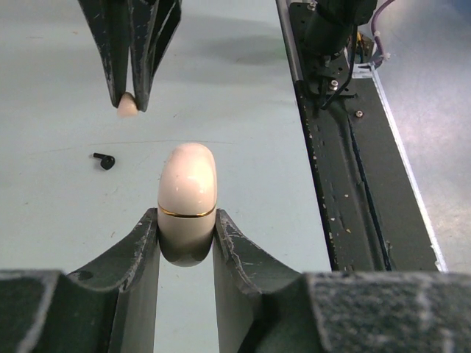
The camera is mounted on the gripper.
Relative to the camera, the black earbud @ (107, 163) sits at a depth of 38.1 cm.
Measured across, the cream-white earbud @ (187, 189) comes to 2.1 cm.
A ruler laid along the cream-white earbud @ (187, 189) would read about 5.0 cm.
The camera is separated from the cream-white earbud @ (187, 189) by 11.5 cm.
